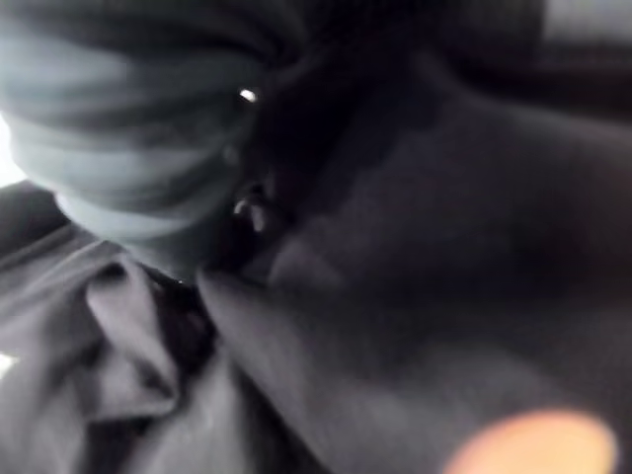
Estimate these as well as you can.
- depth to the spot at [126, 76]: 3 inches
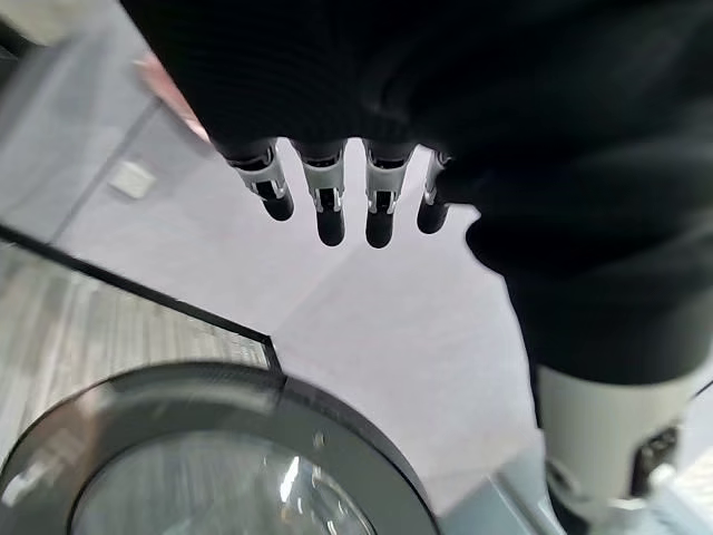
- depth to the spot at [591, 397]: 3 inches
